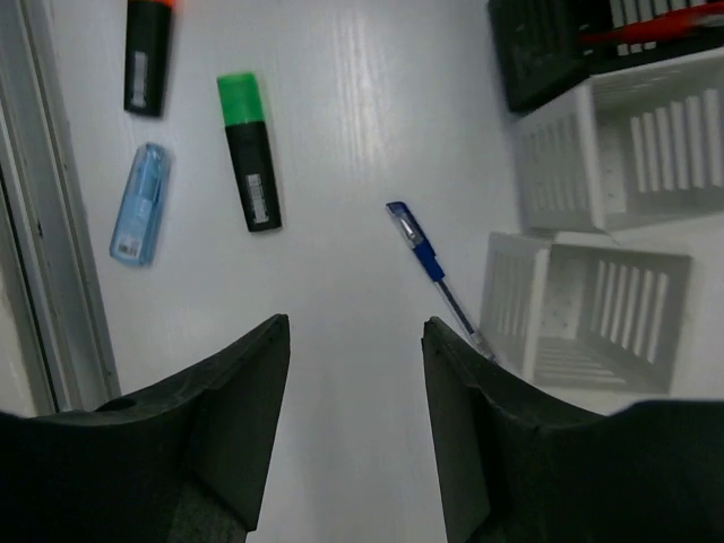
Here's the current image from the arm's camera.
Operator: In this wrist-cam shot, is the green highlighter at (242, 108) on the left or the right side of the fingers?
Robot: left
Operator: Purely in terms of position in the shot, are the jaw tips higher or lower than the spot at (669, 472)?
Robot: higher
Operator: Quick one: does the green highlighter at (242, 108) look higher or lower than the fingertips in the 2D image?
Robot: higher
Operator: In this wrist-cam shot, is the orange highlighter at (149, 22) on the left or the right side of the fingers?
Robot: left
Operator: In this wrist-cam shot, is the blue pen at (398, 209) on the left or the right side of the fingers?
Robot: right
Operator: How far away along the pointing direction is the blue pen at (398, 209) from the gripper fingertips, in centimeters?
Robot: 15.1 cm
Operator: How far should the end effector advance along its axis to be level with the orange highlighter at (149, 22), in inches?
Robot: 8.8 in
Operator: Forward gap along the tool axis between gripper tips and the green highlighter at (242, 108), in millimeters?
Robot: 186 mm
